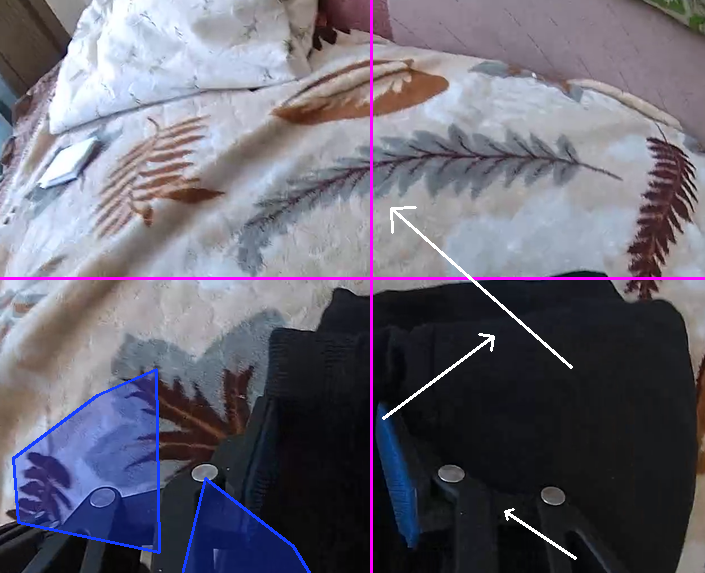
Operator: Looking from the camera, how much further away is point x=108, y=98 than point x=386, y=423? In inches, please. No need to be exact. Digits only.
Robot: 8
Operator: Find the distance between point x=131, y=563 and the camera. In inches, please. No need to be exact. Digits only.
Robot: 2
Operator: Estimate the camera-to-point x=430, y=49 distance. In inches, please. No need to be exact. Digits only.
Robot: 12
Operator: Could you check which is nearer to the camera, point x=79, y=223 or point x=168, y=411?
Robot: point x=168, y=411
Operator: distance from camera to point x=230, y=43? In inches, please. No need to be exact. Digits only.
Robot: 10
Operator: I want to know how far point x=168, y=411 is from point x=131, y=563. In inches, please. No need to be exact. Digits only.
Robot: 5
